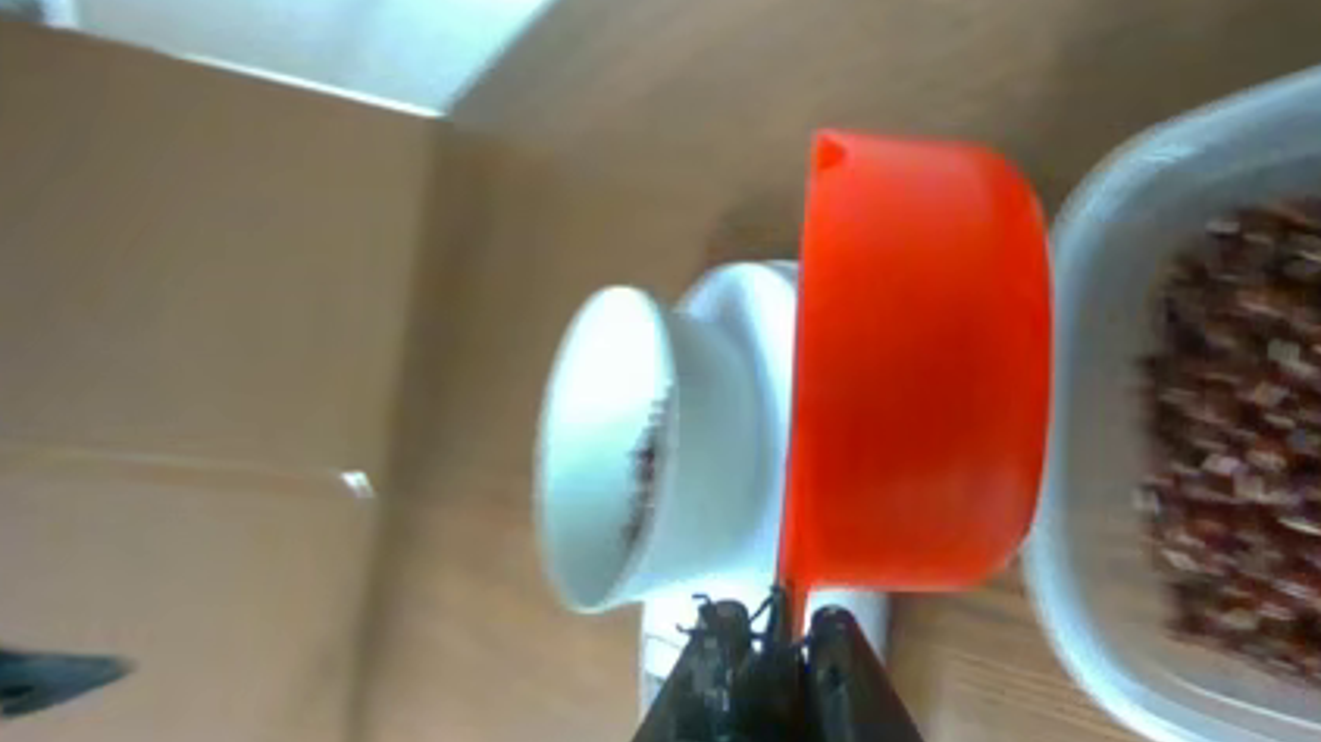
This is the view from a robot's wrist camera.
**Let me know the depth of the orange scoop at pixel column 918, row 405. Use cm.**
9.8cm.

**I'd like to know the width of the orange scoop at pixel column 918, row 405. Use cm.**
2.6cm.

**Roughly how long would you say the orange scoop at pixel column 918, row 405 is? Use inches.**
1.9in.

